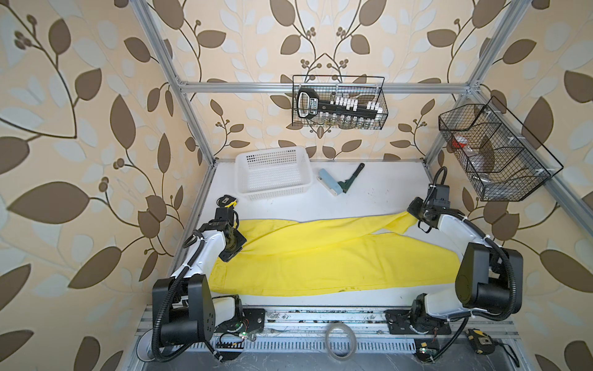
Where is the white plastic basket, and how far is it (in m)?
(264, 172), 1.180 m
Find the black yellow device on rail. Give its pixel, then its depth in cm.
(481, 343), 69.1 cm
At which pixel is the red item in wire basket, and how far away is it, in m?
(461, 142), 0.823 m
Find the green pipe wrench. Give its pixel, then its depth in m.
(346, 185), 1.112 m
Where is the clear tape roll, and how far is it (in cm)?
(350, 353), 66.7 cm
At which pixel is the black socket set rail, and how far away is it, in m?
(309, 104), 0.865 m
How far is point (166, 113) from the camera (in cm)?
91.0
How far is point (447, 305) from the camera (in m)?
0.56
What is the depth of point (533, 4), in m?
0.70
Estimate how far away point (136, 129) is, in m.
0.73
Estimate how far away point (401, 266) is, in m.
0.88
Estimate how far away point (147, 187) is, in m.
0.79
